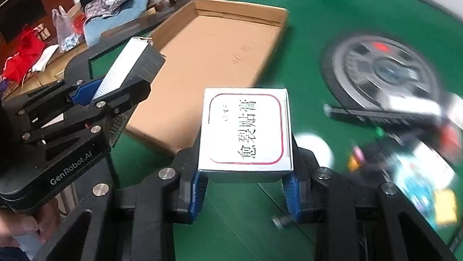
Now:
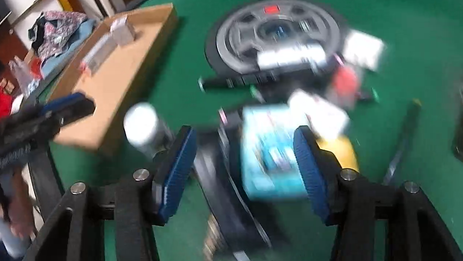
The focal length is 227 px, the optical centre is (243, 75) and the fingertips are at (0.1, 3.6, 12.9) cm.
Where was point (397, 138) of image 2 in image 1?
out of view
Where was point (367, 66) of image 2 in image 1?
out of view
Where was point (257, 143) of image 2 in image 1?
[404, 186]
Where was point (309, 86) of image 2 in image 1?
[423, 137]
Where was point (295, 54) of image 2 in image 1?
[421, 105]
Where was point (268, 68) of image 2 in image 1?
[397, 112]
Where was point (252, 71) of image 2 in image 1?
[377, 109]
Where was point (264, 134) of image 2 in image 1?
[409, 179]
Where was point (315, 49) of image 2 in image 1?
[433, 104]
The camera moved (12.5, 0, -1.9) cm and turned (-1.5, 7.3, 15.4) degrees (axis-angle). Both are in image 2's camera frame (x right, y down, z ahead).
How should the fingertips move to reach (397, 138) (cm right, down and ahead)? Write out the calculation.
In image 1: out of view, so can't triangulate
Estimated depth ≈ 19.1 cm
Right of the camera ≈ 16.2 cm
Down from the camera ≈ 6.6 cm
From the fingertips = (right, down, depth) − fingertips = (16.2, 6.6, 19.1) − (0.1, 3.6, 12.9) = (16.1, 3.0, 6.2) cm
Between the fingers? no
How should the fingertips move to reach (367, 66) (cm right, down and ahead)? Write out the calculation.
In image 1: out of view, so can't triangulate
Estimated depth ≈ 24.3 cm
Right of the camera ≈ 14.9 cm
Down from the camera ≈ -1.1 cm
From the fingertips = (right, down, depth) − fingertips = (14.9, -1.1, 24.3) − (0.1, 3.6, 12.9) = (14.8, -4.7, 11.4) cm
Between the fingers? no
